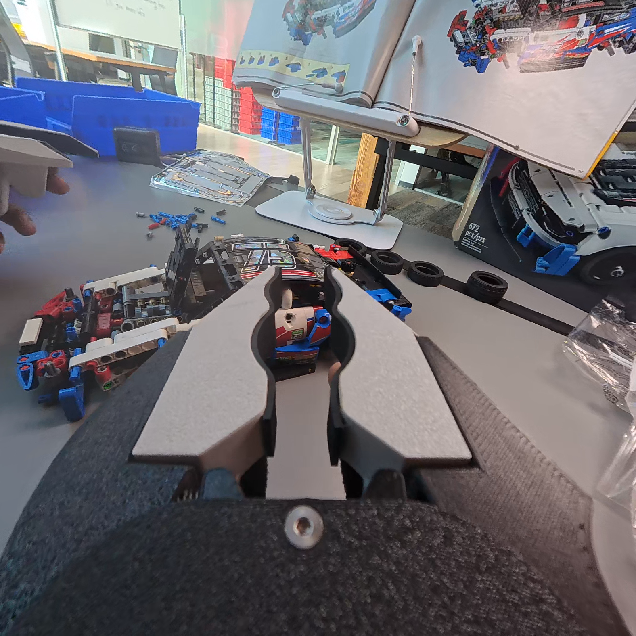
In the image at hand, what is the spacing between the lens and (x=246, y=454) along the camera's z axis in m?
0.07

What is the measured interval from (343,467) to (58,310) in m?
0.23

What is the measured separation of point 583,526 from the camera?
19.1 centimetres

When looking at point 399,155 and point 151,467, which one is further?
point 399,155

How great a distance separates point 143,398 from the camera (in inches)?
2.92

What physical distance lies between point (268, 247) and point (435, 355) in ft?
0.64

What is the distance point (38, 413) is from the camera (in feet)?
0.62

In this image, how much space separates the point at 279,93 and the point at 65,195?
0.33m

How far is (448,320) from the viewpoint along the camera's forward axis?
0.35 m

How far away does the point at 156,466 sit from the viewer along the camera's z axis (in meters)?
0.06

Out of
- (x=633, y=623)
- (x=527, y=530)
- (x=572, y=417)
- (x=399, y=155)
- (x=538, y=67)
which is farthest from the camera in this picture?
(x=399, y=155)

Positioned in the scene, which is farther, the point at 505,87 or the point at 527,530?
the point at 505,87

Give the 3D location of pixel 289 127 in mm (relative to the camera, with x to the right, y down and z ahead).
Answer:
(-428, -2783, 4566)

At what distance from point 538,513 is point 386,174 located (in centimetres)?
48.0

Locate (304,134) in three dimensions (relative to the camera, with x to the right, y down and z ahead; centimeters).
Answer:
(-2.1, -28.8, 49.1)

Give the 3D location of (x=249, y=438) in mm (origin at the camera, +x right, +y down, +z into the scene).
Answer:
(-15, 25, 70)

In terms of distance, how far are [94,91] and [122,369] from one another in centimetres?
83.8

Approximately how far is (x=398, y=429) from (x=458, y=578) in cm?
2.6

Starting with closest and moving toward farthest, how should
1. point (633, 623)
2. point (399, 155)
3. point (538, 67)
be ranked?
point (633, 623) → point (538, 67) → point (399, 155)

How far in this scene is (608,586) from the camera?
0.584 ft

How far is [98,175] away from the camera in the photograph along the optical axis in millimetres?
519

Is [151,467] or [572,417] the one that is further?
[572,417]

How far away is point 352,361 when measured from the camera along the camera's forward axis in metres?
0.09
